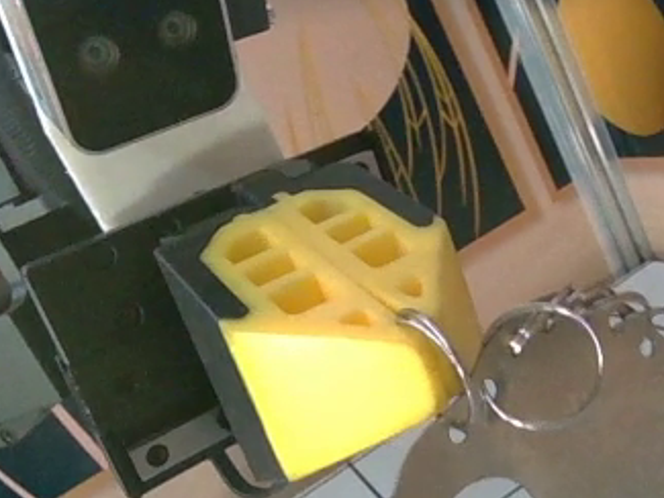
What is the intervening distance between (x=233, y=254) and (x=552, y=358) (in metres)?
0.07

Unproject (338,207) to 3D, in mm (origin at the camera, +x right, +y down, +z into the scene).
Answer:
(2, -9, 180)

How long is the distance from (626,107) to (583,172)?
9.6cm

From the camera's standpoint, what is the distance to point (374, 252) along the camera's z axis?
162 millimetres

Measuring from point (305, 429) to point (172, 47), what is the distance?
0.09 m

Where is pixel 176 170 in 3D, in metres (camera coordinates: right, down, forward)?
(-0.038, -0.019, 0.202)

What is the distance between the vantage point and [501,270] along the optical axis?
0.89 meters

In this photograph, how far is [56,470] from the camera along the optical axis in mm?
770

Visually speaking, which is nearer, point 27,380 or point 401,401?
point 401,401

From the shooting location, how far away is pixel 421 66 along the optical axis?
2.776 ft

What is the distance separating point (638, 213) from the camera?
35.15 inches

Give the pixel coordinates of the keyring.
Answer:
(599, 366)

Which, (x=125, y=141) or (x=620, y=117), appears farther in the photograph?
(x=620, y=117)

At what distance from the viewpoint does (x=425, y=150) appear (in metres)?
0.85

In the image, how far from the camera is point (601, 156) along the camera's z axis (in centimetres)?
88.1

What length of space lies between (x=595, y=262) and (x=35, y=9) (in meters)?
0.84

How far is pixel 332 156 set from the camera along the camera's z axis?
22.1 cm

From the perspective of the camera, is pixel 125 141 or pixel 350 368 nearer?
pixel 350 368
